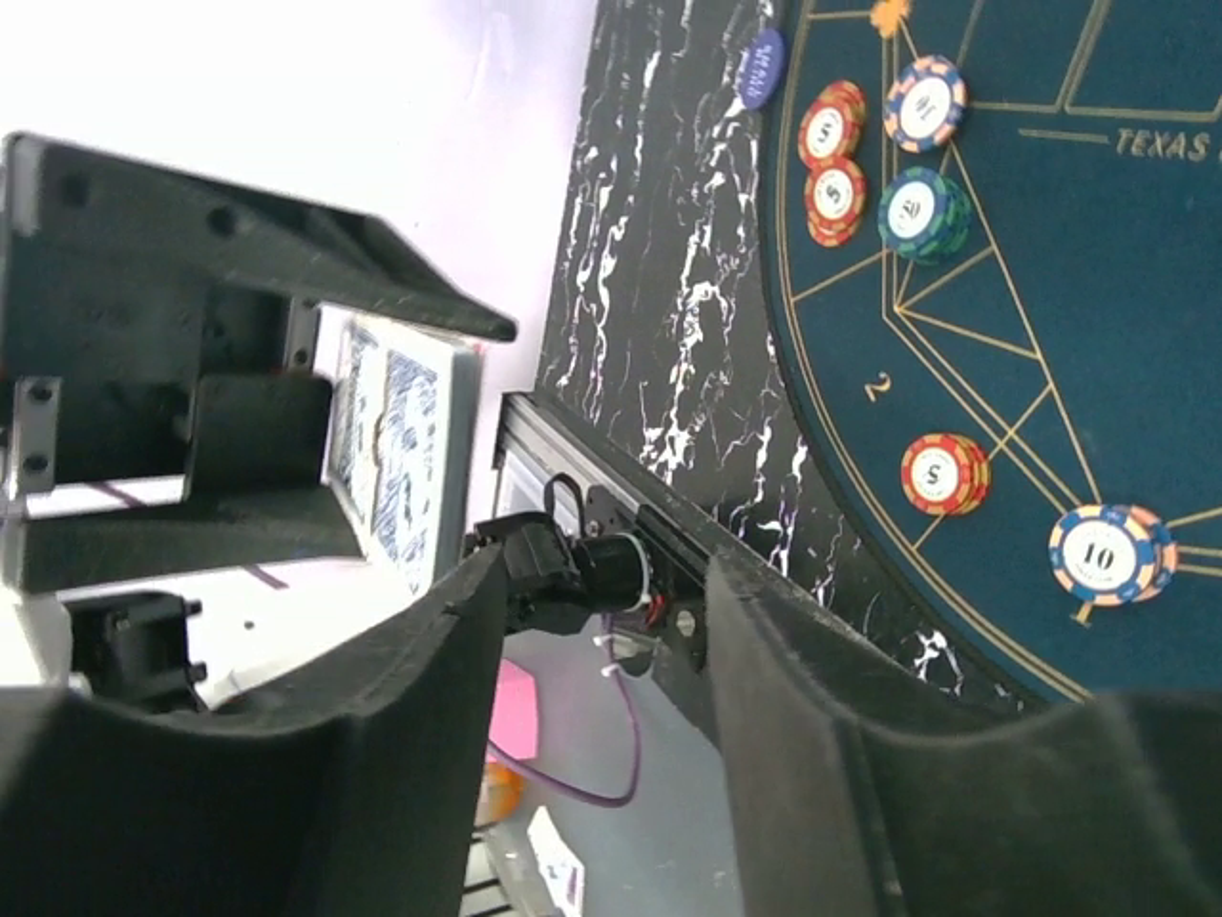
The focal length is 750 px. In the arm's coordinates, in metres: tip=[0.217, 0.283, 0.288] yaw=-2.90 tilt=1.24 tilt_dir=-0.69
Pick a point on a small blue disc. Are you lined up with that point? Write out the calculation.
Small blue disc: at (764, 67)
Spot straight below the gripper: (1208, 519)
Gap right in the picture ≈ -0.233 m
Gap up in the picture ≈ 0.273 m
Picture right, in the arm's axes = (cos(yaw), sin(yaw)) = (cos(-2.90), sin(-2.90)) = (-0.971, -0.239)
Picture up, in the arm's axes = (-sin(yaw), cos(yaw)) = (0.239, -0.971)
Move = gap right × picture right + gap up × picture up = -0.233 × (-0.971, -0.239) + 0.273 × (0.239, -0.971) = (0.291, -0.209) m
Target = tip + move = (0.217, 0.283) + (0.291, -0.209) = (0.508, 0.074) m
Distance to move = √(0.291² + (-0.209)²) = 0.358 m
Lined up (within 0.02 m)? 0.358 ≥ 0.02, so no
